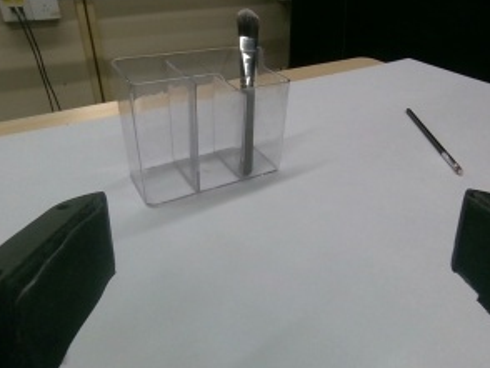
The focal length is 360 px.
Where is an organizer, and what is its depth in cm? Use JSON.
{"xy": [184, 100], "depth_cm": 25.0}
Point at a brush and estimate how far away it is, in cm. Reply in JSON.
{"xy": [247, 19], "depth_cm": 30.7}
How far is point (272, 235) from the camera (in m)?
0.264
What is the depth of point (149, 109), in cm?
24.1
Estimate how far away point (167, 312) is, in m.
0.207
